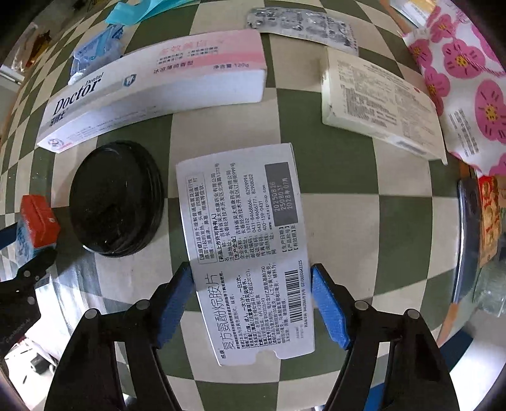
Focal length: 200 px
depth of the toothpaste box seen at (152, 85)
about 9.1 centimeters

Depth of the checked tablecloth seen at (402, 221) from the viewer?
about 13.4 centimeters

From this photo, how wide is the flattened medicine box seen at (245, 253)?
about 6.9 centimeters

